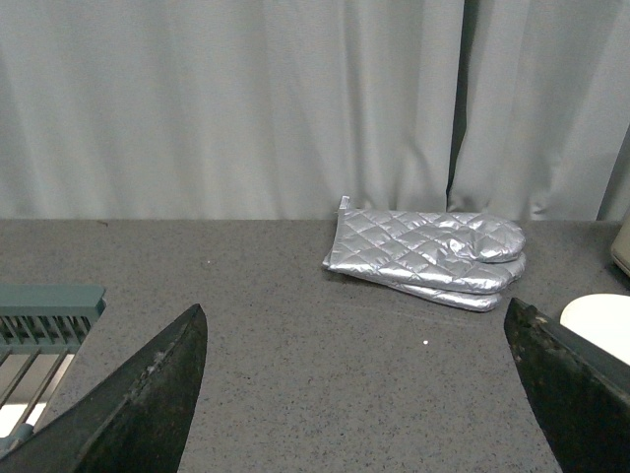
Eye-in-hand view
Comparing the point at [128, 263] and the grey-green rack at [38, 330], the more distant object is the point at [128, 263].
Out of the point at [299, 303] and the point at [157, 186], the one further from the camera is the point at [157, 186].
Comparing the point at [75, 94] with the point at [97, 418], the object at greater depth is the point at [75, 94].
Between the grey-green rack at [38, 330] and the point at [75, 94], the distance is 12.5 inches.
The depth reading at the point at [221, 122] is 22.1 inches.
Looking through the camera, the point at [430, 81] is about 20.5 inches away.
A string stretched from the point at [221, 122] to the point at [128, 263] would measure 9.3 inches.
